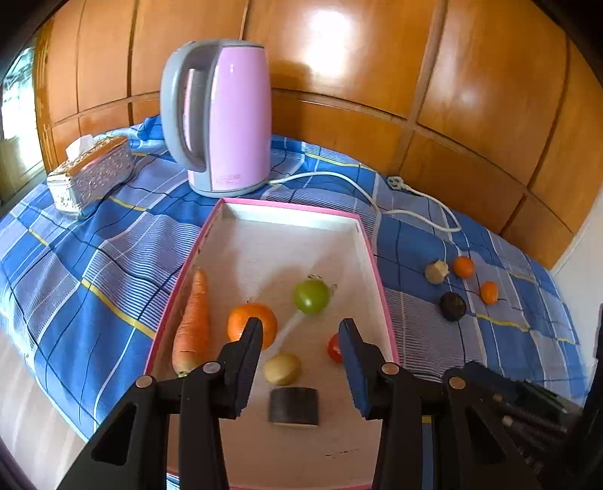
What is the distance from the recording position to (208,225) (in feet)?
0.831

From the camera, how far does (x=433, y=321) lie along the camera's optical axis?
24.1 centimetres

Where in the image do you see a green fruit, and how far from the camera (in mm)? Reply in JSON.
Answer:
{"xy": [311, 296], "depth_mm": 201}

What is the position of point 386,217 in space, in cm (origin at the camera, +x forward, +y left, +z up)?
(34.0, -13.6, 7.0)

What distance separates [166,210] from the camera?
0.303 m

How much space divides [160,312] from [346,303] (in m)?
0.185

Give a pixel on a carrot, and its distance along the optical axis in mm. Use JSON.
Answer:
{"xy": [194, 324], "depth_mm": 165}

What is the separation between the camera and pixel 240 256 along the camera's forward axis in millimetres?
257

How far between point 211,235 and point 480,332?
37.9cm

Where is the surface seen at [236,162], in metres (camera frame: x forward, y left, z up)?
(0.306, 0.091, 0.145)

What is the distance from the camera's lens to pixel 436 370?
7.61 inches

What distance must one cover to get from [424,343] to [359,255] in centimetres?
13.0

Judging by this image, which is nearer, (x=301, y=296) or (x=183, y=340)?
(x=183, y=340)

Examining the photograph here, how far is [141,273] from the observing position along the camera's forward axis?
215mm

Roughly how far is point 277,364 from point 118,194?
0.421 metres

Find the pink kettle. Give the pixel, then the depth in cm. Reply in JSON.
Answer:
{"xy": [226, 113], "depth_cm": 24.7}

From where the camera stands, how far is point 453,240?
0.381m

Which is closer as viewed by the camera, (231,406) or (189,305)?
(231,406)

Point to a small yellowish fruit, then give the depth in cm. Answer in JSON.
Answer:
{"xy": [282, 369], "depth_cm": 15.7}

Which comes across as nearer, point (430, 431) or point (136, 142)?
point (430, 431)

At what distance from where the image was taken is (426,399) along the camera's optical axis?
0.062 metres

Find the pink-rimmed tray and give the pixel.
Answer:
(371, 248)
